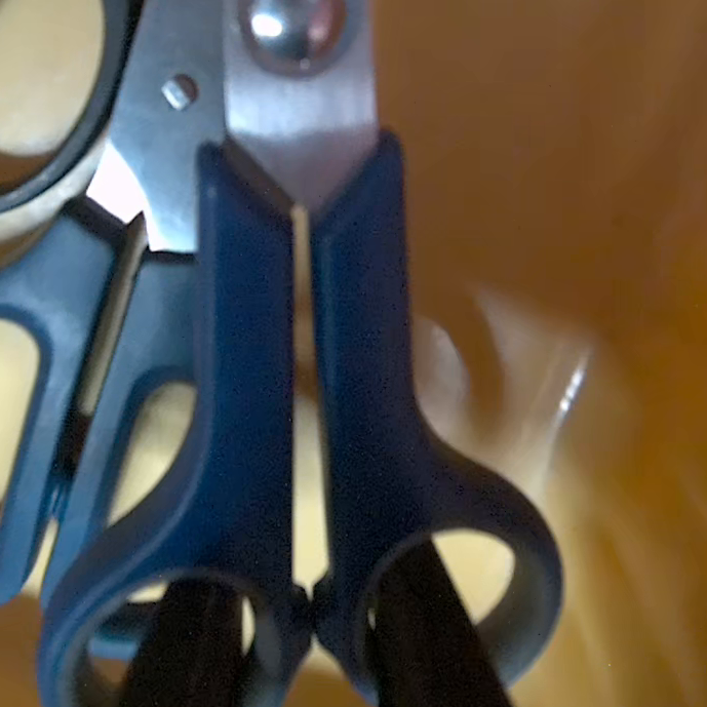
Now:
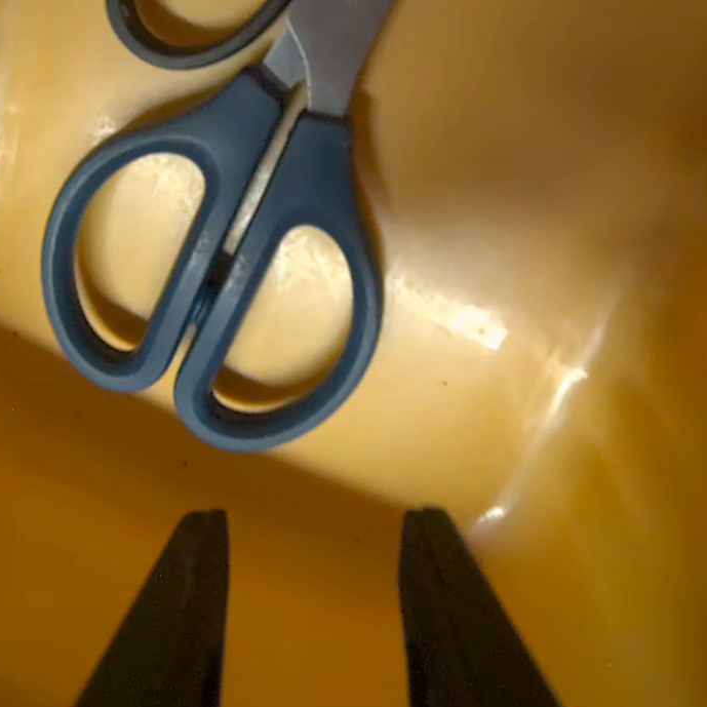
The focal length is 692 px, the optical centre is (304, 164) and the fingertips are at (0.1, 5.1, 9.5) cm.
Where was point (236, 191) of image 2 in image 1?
[76, 355]
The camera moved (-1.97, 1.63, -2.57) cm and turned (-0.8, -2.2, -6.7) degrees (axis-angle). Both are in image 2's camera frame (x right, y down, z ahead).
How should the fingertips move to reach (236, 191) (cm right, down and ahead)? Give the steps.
Match in image 1: (76, 355)
Lens distortion: small
Corrected for the turn = (76, 355) rotated by (0.8, 2.2, 6.7) degrees = (86, 316)
Disparity in x = 86 - 236 = -150 px
Pixels from centre = 86 - 304 = -218 px
Depth = (focal length * move right - pixels from centre * move ahead) / disparity = (692 * (-1.97) - (-218) * (-2.57)) / (-150) = (-1363.24 - 560.26) / (-150) = -1923.5 / (-150) = 12.8 cm
Right of the camera = (x - centre x) * depth / focal length = (236 - 304) * 12.8 / 692 = -1.3 cm
Down from the camera = (y - centre y) * depth / focal length = (191 - 164) * 12.8 / 692 = 0.5 cm
Offset = (right, down, depth) - fingertips = (-1.3, 0.5, 12.8) - (0.1, 5.1, 9.5) = (-1.4, -4.6, 3.3) cm
Would closing now pinch that exact spot? no
